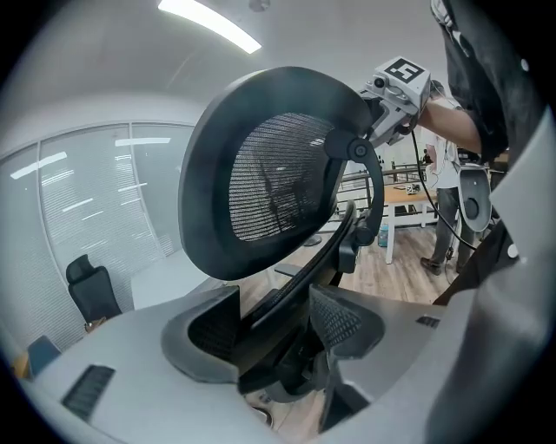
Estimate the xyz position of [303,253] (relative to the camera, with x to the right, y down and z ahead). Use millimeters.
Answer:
(423, 492, 1975)

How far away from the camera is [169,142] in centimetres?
117.1

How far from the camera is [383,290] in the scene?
0.888 m

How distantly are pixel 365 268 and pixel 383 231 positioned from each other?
563mm

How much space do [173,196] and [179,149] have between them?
61.8cm

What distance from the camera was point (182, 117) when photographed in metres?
1.255

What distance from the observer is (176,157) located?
1268 mm

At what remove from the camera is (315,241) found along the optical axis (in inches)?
85.27

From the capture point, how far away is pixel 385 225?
4.536 feet

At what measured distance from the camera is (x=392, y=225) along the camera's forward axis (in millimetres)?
1021

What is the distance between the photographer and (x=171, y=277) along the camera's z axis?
2.267 feet

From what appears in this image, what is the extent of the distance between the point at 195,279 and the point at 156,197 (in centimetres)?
110.6

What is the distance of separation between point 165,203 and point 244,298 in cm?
137.5

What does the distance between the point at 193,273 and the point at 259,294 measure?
0.883 meters

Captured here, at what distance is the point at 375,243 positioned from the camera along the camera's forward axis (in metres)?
1.555

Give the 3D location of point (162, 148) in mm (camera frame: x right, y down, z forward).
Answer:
(-1311, -852, 1109)

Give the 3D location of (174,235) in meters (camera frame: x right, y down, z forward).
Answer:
(-1.131, 0.149, 1.231)
